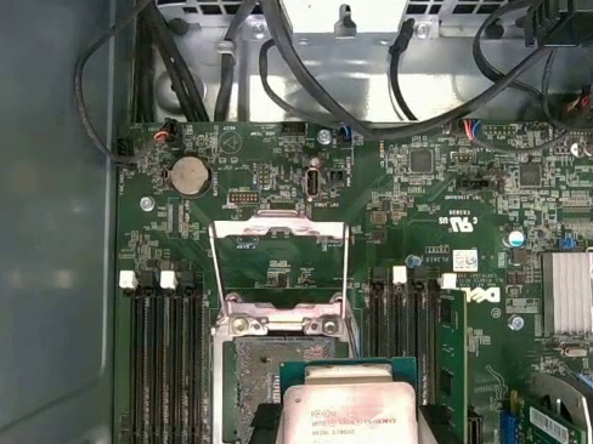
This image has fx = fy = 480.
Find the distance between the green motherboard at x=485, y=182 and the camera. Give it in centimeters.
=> ~24.1 cm
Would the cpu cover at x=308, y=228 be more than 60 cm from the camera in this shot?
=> No
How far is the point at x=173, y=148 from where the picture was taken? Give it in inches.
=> ~10.4 in
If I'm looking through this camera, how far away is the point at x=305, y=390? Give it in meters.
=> ~0.155 m
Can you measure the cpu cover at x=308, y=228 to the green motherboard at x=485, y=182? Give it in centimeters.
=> ~9.4 cm
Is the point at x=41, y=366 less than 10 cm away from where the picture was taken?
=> No
